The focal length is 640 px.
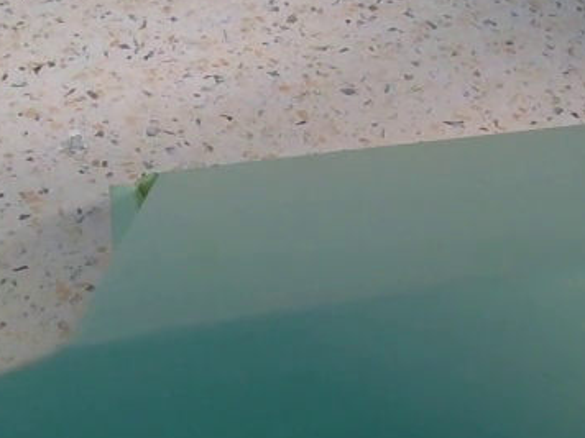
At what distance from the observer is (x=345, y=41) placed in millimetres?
213

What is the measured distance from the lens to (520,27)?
22.5 cm

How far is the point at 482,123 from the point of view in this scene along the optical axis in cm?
19.8

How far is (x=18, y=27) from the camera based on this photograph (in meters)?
0.20

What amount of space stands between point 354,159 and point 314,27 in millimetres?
64

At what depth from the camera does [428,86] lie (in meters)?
0.20

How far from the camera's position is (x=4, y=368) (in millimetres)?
147

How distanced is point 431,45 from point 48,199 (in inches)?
5.10

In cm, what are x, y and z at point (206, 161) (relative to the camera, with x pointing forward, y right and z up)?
(18.3, -2.4, 1.6)

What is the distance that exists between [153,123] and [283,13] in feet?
0.20

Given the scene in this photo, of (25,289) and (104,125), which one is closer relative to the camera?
(25,289)

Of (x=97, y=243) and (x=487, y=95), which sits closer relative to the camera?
(x=97, y=243)

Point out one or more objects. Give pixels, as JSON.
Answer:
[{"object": "box", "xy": [477, 414]}]

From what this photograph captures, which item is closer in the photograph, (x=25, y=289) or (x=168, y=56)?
(x=25, y=289)

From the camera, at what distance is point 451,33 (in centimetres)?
21.9

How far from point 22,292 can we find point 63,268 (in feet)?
0.04

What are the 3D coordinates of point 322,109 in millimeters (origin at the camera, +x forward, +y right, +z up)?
(196, 10, 33)

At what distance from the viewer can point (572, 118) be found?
8.01 inches
